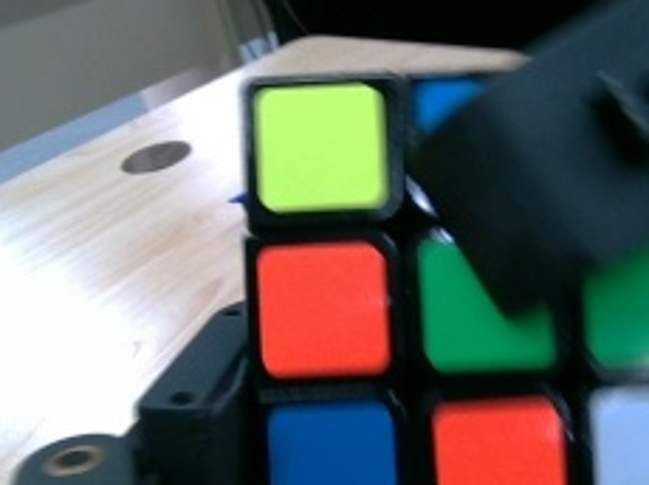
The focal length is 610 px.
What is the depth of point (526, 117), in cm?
7.5
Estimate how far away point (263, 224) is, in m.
0.075
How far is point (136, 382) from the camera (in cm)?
25.3
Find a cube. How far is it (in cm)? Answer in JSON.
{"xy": [481, 455], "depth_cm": 7.5}
